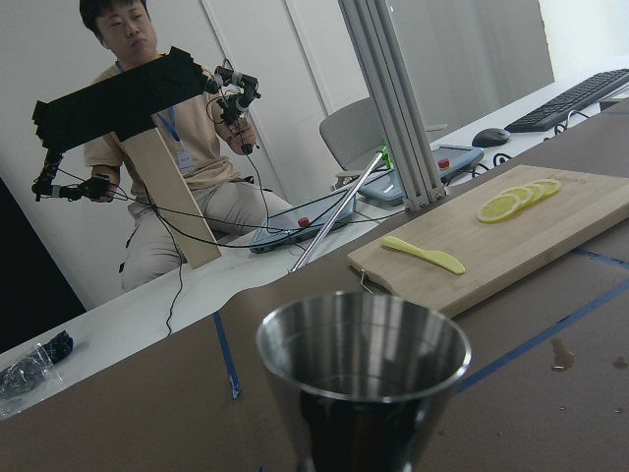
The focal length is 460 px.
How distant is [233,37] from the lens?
7.925 ft

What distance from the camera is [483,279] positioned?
49.3cm

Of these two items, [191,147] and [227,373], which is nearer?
[227,373]

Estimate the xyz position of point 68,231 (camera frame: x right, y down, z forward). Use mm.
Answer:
(-1246, -35, 2306)

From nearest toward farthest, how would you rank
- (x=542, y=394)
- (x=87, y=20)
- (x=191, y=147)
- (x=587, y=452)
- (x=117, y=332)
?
(x=587, y=452) < (x=542, y=394) < (x=117, y=332) < (x=87, y=20) < (x=191, y=147)

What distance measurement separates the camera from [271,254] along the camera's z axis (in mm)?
1173

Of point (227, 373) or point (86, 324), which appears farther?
point (86, 324)

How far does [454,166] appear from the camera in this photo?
3.723ft

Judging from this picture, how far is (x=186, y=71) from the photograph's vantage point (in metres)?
1.182

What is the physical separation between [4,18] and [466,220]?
2.369 meters

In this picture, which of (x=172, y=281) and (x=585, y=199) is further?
(x=172, y=281)

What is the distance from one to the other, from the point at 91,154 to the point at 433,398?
6.122 ft

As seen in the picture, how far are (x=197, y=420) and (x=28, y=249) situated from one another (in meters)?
2.127

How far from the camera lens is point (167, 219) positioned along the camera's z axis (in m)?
1.253

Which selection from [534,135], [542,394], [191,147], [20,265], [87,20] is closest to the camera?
[542,394]

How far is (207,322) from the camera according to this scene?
704 millimetres

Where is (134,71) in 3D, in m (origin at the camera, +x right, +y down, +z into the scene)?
(-0.452, -0.418, 1.140)

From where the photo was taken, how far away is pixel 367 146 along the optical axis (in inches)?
89.95

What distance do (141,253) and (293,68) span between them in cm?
153.6

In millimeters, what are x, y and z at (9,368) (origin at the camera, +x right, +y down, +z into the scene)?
(-634, 269, 943)

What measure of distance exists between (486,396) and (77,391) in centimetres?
57.3

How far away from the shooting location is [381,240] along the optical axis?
0.666 metres

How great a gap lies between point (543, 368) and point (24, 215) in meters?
2.413
